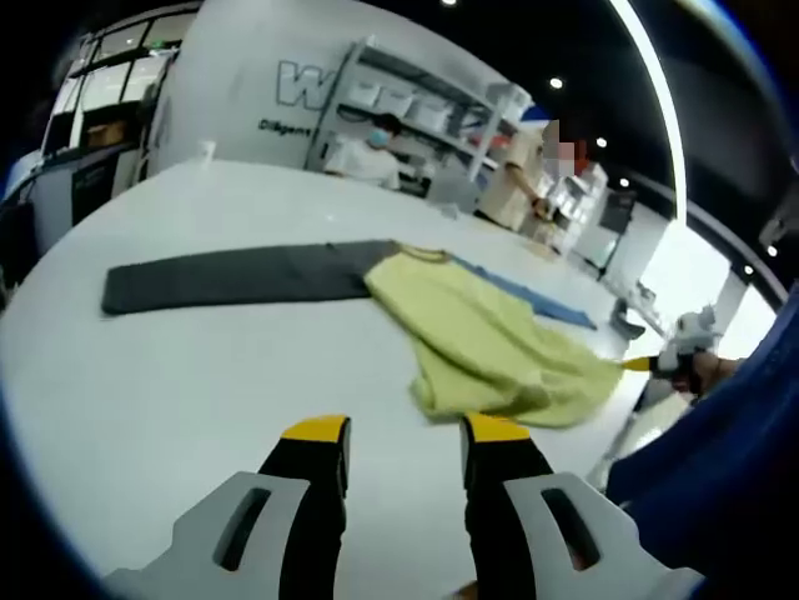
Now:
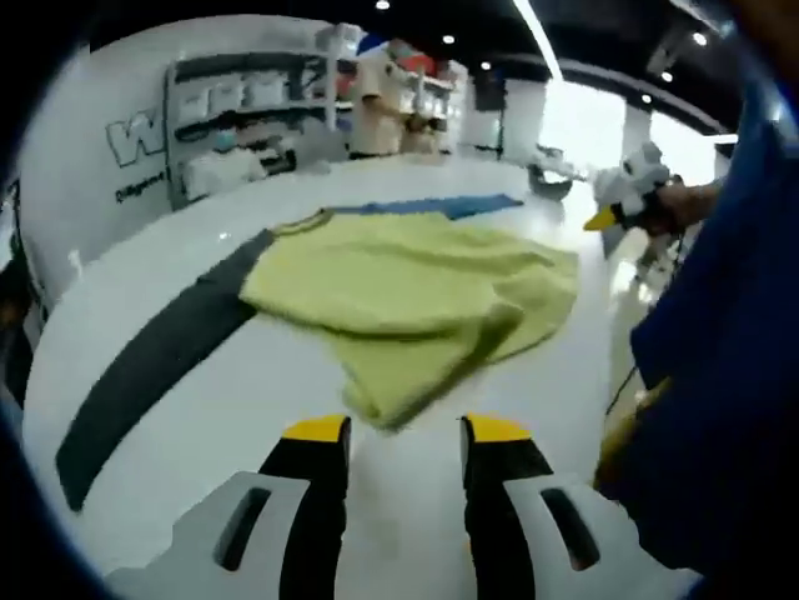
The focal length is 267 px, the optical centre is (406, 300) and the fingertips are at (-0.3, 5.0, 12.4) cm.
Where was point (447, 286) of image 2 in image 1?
[510, 356]
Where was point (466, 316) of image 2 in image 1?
[514, 380]
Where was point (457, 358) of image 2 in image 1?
[497, 403]
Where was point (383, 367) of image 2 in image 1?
[447, 381]
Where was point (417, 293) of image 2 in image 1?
[488, 350]
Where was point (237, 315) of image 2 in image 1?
[355, 290]
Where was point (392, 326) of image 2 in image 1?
[464, 359]
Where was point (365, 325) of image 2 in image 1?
[446, 348]
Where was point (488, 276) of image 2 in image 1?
[540, 366]
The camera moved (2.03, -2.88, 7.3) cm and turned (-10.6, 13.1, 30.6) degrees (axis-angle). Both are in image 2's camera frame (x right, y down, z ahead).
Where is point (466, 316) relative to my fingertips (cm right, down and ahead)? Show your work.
Same point in image 1: (514, 380)
Lens distortion: small
With the camera's turn undone = (514, 380) rotated by (10.6, -13.1, -30.6) degrees = (460, 282)
Parallax in y = 282 - 316 = -34 px
Pixels from centre = 282 - 300 = -18 px
Depth = (focal length * move down - pixels from centre * move ahead) / parallax = (267 * (-2.88) - (-18) * 7.3) / (-34) = (-768.96 - (-131.4)) / (-34) = -637.56 / (-34) = 18.8 cm
Right of the camera = (x - centre x) * depth / focal length = (466 - 406) * 18.8 / 267 = 4.2 cm
Down from the camera = (y - centre y) * depth / focal length = (316 - 300) * 18.8 / 267 = 1.1 cm
Offset = (right, down, depth) - fingertips = (4.2, 1.1, 18.8) - (-0.3, 5.0, 12.4) = (4.5, -3.9, 6.4) cm
Is that point where the fingertips would close? no
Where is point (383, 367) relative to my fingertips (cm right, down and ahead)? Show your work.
Same point in image 1: (447, 381)
Lens distortion: small
With the camera's turn undone = (447, 381) rotated by (10.6, -13.1, -30.6) degrees = (409, 316)
Parallax in y = 316 - 367 = -51 px
Pixels from centre = 316 - 300 = 16 px
Depth = (focal length * move down - pixels from centre * move ahead) / parallax = (267 * (-2.88) - 16 * 7.3) / (-51) = (-768.96 - 116.8) / (-51) = -885.76 / (-51) = 17.4 cm
Right of the camera = (x - centre x) * depth / focal length = (383 - 406) * 17.4 / 267 = -1.5 cm
Down from the camera = (y - centre y) * depth / focal length = (367 - 300) * 17.4 / 267 = 4.4 cm
Offset = (right, down, depth) - fingertips = (-1.5, 4.4, 17.4) - (-0.3, 5.0, 12.4) = (-1.2, -0.6, 5.0) cm
Is that point where the fingertips would close? no
